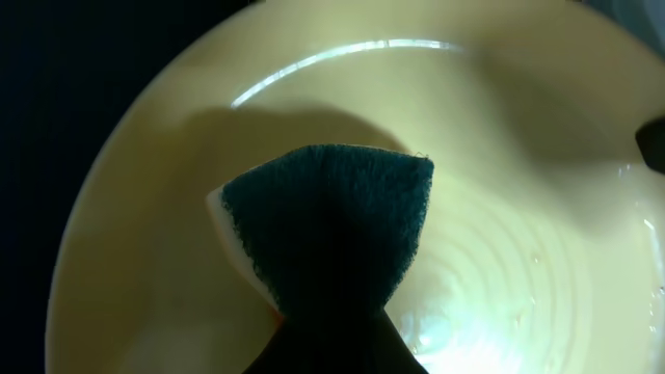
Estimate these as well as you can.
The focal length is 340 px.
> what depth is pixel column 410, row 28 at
0.096 m.
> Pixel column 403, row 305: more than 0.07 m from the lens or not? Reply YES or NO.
YES.
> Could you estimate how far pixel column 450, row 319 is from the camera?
0.111 m.
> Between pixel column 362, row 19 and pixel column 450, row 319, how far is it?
0.097 m.
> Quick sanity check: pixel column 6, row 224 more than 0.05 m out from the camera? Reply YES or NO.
YES.
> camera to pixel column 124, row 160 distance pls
0.081 m.
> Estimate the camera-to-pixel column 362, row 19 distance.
0.092 m.
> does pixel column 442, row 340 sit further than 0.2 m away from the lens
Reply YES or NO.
NO.
